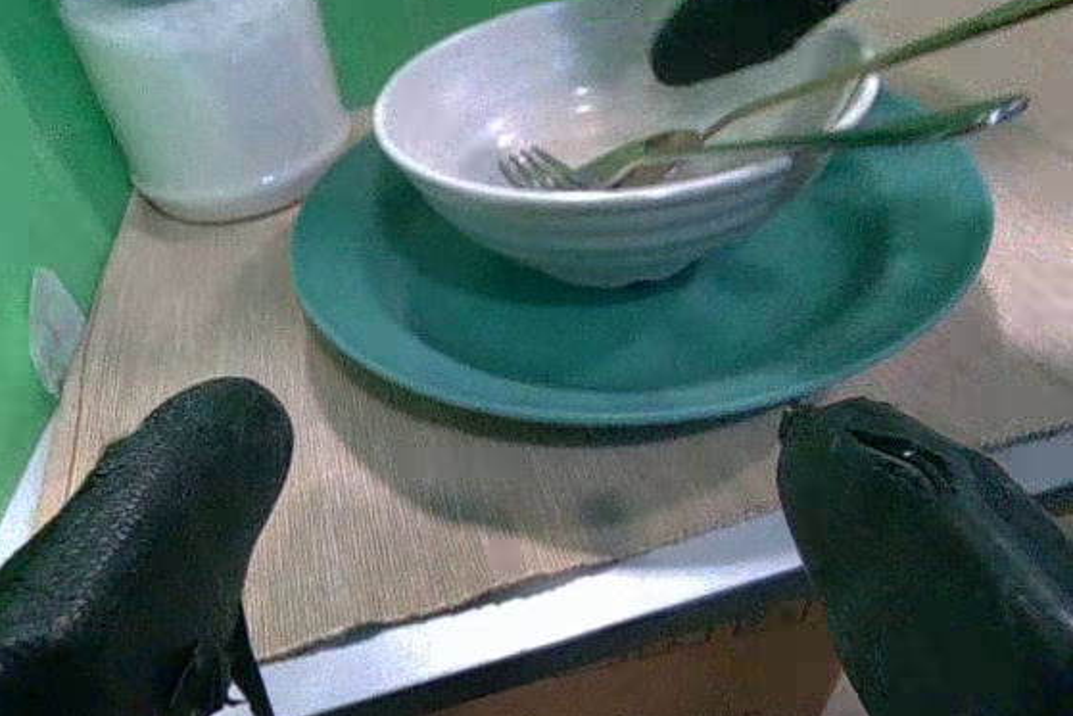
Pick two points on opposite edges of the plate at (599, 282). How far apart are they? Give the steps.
Actual size ~ 20.0 cm
Edges: (294, 280), (966, 286)
Apparent size = sqrt((966 - 294)**2 + (286 - 280)**2) = 672 px
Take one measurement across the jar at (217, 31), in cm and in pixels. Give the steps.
Actual size ~ 9.8 cm
Edges: (87, 70), (315, 3)
Apparent size = sqrt((315 - 87)**2 + (70 - 3)**2) = 238 px
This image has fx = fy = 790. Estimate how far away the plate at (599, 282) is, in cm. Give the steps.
Depth = focal length * actual size / apparent size = 790 * 20.0 / 672 = 23.5 cm
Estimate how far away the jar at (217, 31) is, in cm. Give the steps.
Depth = focal length * actual size / apparent size = 790 * 9.8 / 238 = 32.5 cm
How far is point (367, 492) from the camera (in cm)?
22.8
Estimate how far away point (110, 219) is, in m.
0.352
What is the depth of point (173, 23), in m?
0.301
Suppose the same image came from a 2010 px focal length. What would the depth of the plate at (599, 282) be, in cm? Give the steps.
Depth = focal length * actual size / apparent size = 2010 * 20.0 / 672 = 59.8 cm
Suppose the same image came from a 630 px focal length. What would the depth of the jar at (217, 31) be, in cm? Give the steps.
Depth = focal length * actual size / apparent size = 630 * 9.8 / 238 = 25.9 cm
